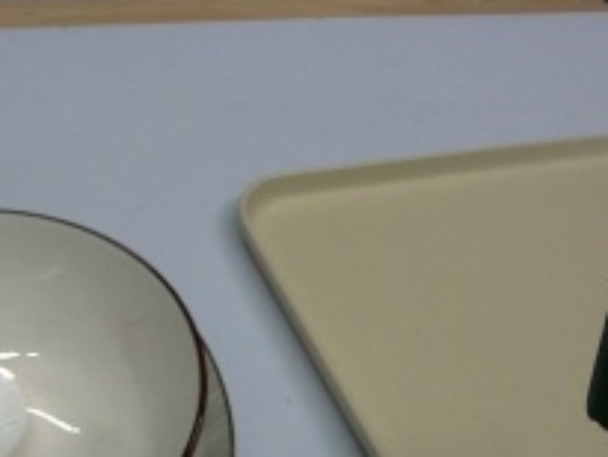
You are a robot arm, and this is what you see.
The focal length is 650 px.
Looking at the tray at (487,360) and the bowl at (87,360), the camera sits closer to the bowl.
Between the surface at (143,304) and the surface at (306,212), the one that comes first in depth is the surface at (143,304).
Compared with the surface at (544,372), the surface at (452,1) is farther from the lens by 39.1 centimetres.
Comparing how far the surface at (176,437) and the surface at (576,422) are from the camera, the farther is the surface at (576,422).
The surface at (470,333) sits 28.6 centimetres from the camera.
Measured in 3D, the distance from the bowl at (87,360) to the tray at (487,360) is 16.7 centimetres.
